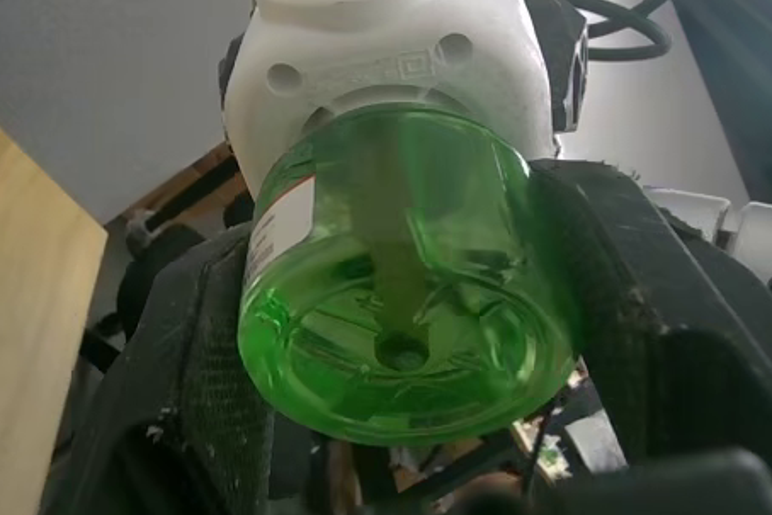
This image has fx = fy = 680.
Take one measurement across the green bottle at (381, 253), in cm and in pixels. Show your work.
True size ≈ 4.7 cm
Endpoints: (333, 120), (448, 438)
Size in the image = √((448 − 333)² + (438 − 120)²) = 338 px
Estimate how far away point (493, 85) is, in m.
0.10
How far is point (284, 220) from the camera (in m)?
0.08
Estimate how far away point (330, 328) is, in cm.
8.1
